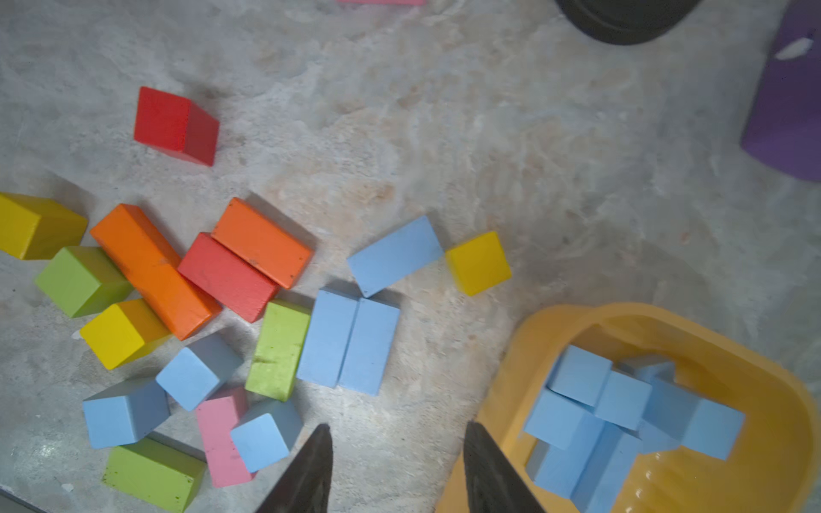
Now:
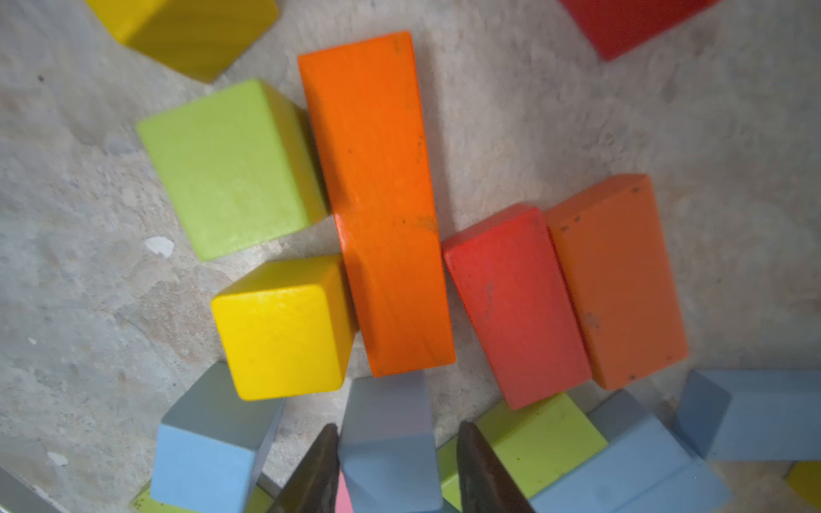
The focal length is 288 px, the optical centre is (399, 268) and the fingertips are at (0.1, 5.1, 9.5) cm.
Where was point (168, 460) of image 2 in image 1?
[93, 421]
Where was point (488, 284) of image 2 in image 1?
[201, 271]
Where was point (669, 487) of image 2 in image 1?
[360, 322]
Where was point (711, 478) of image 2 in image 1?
[376, 305]
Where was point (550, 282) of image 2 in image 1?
[225, 256]
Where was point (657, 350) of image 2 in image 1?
[292, 258]
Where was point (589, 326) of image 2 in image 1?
[254, 265]
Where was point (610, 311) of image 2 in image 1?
[258, 253]
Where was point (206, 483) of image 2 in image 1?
[113, 425]
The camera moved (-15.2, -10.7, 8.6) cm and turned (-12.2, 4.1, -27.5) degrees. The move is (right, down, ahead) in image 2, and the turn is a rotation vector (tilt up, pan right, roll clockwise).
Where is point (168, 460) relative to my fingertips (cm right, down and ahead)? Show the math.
In image 1: (93, 421)
Lens distortion: small
Without the rotation = (93, 421) rotated by (12.2, -4.1, 27.5) degrees = (33, 196)
Shift in y = 196 − 460 = -264 px
Pixels from centre = 196 − 268 = -72 px
Depth = (focal length × move down − pixels from centre × move ahead) ÷ shift = (288 × (-10.7) − (-72) × 8.6) ÷ (-264) = (-3081.6 − (-619.2)) ÷ (-264) = -2462.4 ÷ (-264) = 9.3 cm
Right of the camera ≈ -7.5 cm
Down from the camera ≈ 5.8 cm
Offset = (right, down, depth) − fingertips = (-7.5, 5.8, 9.3) − (0.1, 5.1, 9.5) = (-7.6, 0.7, -0.2) cm
Between the fingers? no
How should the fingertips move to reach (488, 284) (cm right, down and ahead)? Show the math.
In image 1: (201, 271)
Lens distortion: small
Without the rotation = (201, 271) rotated by (12.2, -4.1, 27.5) degrees = (196, 101)
Shift in x = 196 − 488 = -292 px
Pixels from centre = 196 − 399 = -203 px
Depth = (focal length × move right − pixels from centre × move ahead) ÷ shift = (288 × (-15.2) − (-203) × 8.6) ÷ (-292) = (-4377.6 − (-1745.8)) ÷ (-292) = -2631.8 ÷ (-292) = 9.0 cm
Right of the camera = (x − centre x) × depth ÷ focal length = (488 − 399) × 9.0 ÷ 288 = 2.8 cm
Down from the camera = (y − centre y) × depth ÷ focal length = (284 − 268) × 9.0 ÷ 288 = 0.5 cm
Offset = (right, down, depth) − fingertips = (2.8, 0.5, 9.0) − (0.1, 5.1, 9.5) = (2.7, -4.6, -0.5) cm
Between the fingers? no
